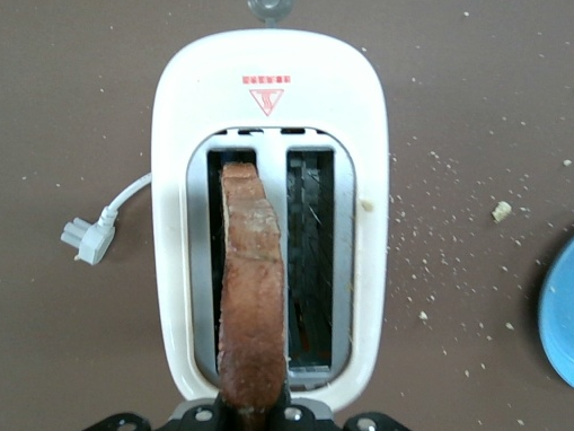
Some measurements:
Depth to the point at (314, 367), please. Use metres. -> The point at (314, 367) sits about 0.260 m away.
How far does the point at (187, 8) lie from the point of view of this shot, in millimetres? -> 361 mm or so.
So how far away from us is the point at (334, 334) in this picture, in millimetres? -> The depth is 252 mm.
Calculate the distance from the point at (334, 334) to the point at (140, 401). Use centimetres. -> Best guess: 26.5 cm.
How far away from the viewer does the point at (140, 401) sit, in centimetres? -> It's 42.2 cm away.
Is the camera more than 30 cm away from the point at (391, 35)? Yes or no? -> yes
